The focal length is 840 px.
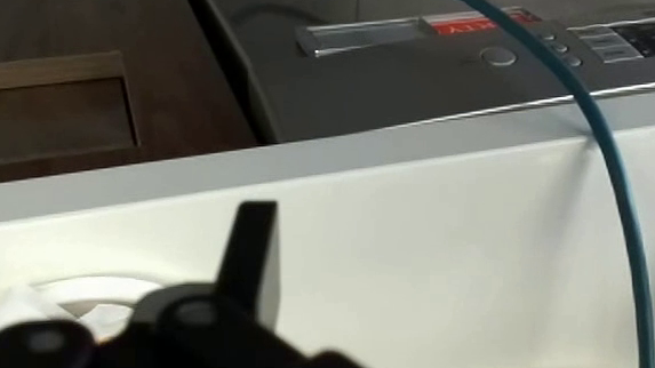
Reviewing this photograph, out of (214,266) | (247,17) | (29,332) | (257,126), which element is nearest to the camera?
(29,332)

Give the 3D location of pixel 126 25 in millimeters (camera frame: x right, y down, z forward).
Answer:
(-158, -125, 661)

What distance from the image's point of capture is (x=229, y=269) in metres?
0.134

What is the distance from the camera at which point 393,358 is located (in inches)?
18.38

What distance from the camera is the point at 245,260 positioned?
136mm

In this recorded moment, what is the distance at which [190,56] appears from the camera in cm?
60.0

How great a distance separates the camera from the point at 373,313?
1.468ft

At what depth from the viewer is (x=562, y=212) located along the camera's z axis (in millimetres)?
453

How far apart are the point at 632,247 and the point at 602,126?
0.064 metres

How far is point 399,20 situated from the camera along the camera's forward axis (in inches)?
22.98

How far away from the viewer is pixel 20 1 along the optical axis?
2.359 feet

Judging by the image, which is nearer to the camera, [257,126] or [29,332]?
[29,332]

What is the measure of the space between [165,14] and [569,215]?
384 millimetres

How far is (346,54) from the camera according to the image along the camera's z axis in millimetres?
534

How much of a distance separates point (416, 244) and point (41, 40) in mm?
351

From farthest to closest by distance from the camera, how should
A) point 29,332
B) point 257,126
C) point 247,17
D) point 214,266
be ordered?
point 247,17, point 257,126, point 214,266, point 29,332

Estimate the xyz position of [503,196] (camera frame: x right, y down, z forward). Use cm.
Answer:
(9.2, 0.6, 43.6)

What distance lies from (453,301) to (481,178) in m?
0.075

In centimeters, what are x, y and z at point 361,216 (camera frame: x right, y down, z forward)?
(1.7, 1.6, 41.6)

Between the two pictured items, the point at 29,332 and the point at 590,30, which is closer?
the point at 29,332

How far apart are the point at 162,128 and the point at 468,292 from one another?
200 millimetres

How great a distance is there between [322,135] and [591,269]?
0.574 feet

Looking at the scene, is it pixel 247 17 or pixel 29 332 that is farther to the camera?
pixel 247 17
